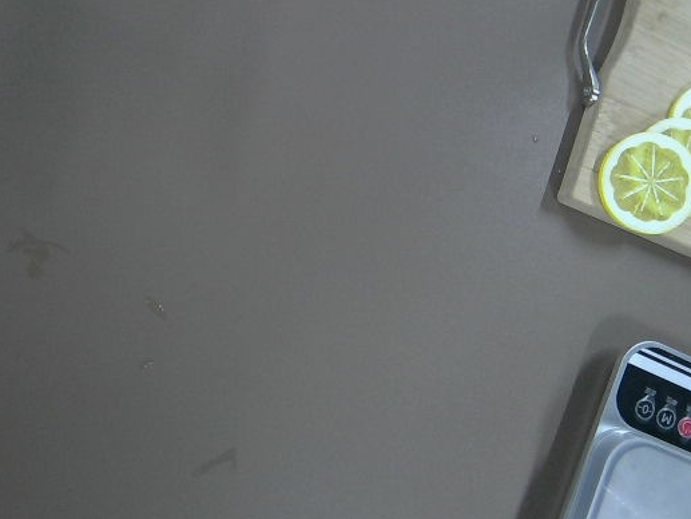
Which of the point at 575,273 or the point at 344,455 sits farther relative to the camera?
the point at 575,273

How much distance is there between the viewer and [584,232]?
38.0 centimetres

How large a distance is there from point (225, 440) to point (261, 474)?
0.089ft

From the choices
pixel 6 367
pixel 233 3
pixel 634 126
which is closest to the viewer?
pixel 6 367

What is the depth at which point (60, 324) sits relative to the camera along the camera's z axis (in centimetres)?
31.9

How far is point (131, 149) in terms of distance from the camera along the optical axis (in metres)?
0.329

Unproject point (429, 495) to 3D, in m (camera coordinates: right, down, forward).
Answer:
(0.048, 0.134, 0.355)

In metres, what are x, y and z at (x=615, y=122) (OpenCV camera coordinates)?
(0.157, -0.080, 0.369)

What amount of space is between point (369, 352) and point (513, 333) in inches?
3.43

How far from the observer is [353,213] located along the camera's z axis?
1.154 feet

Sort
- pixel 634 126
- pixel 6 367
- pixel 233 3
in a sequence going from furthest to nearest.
pixel 634 126, pixel 233 3, pixel 6 367

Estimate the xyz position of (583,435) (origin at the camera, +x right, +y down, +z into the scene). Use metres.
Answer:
(0.141, 0.104, 0.375)

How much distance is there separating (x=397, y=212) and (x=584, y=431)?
172mm

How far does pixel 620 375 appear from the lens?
359 mm

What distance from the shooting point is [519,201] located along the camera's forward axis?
0.372 m

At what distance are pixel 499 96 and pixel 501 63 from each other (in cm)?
2.0

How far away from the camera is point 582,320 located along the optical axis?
37.7 cm

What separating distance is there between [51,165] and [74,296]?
7.0 cm

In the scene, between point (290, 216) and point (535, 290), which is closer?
point (290, 216)

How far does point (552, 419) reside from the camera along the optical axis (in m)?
0.372

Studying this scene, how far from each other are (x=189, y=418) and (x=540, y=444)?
20.3 centimetres

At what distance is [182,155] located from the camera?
33.4 cm
